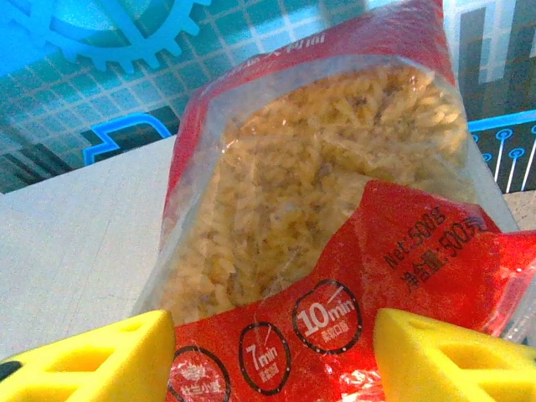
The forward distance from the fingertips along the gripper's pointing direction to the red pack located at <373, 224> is 2 cm.
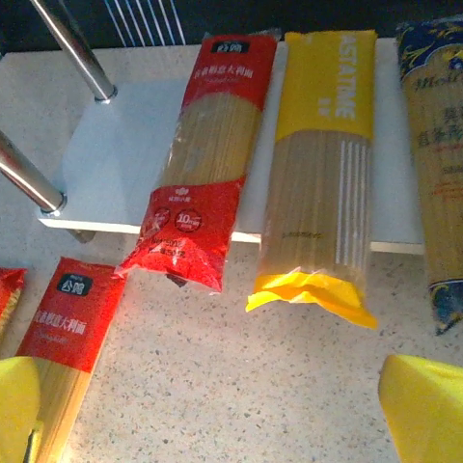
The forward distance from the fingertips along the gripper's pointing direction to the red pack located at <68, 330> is 21 cm.
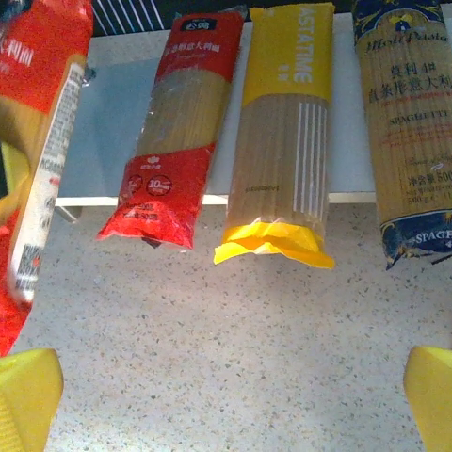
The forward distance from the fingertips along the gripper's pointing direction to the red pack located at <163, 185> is 22 cm.
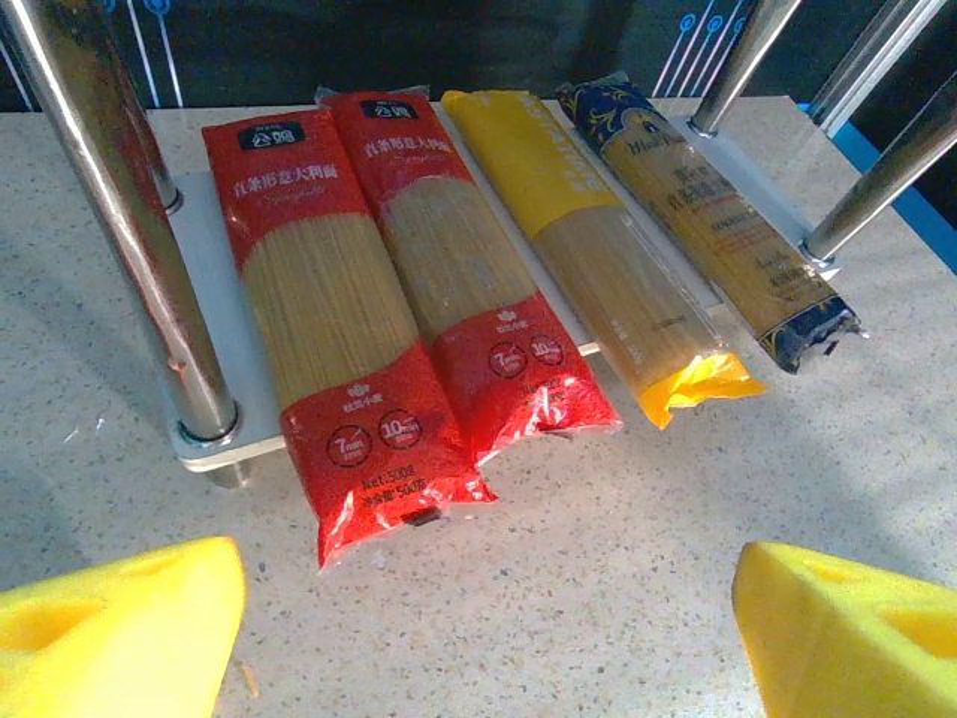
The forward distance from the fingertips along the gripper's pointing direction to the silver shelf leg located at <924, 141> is 33 cm.
